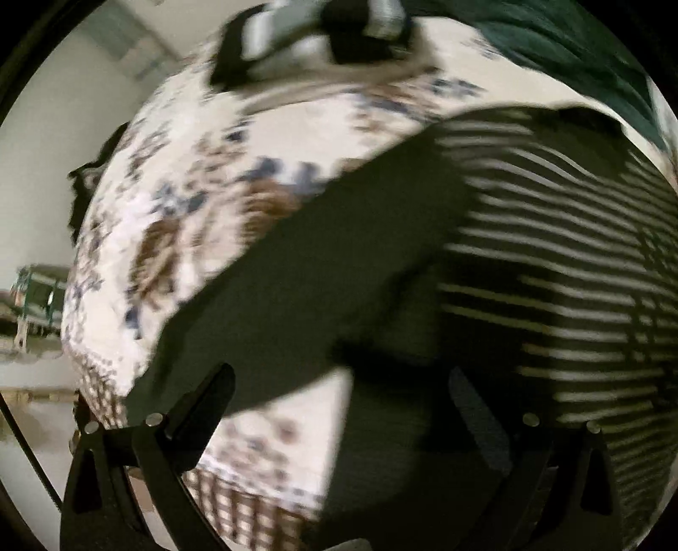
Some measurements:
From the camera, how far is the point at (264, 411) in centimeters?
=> 23.5
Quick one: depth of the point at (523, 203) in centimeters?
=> 20.0
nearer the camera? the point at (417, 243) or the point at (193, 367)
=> point at (417, 243)
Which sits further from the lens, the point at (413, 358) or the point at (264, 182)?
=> point at (264, 182)
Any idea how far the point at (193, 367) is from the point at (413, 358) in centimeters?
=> 24.6
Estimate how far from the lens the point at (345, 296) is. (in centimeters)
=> 22.6
